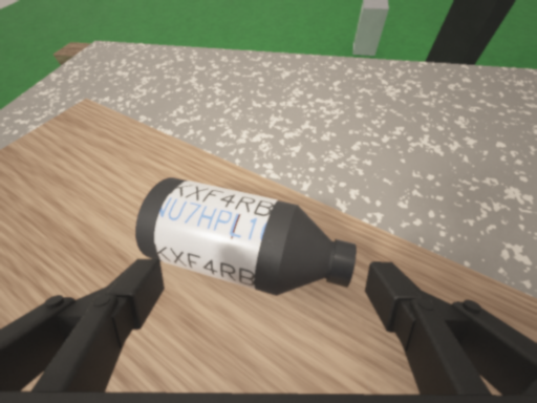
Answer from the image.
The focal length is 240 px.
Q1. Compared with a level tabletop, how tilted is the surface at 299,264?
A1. 51°.

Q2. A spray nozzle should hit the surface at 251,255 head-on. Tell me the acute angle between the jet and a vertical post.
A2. 39°.

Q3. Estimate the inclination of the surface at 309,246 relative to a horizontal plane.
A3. 36°.

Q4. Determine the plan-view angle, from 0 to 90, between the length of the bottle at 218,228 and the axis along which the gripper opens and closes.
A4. 16°.

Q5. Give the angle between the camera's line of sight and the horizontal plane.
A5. 56°.

